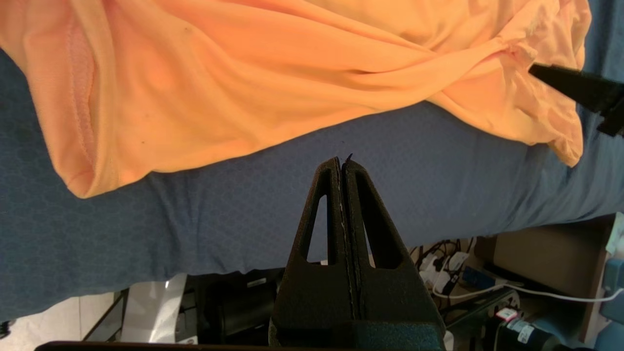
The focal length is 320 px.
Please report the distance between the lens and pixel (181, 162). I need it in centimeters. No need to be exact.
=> 18
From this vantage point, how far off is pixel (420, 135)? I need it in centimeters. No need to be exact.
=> 32
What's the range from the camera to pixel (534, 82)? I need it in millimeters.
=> 371
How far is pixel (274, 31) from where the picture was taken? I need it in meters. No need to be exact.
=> 0.19
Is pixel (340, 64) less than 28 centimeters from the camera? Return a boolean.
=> true
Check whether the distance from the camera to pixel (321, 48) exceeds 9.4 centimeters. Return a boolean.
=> true
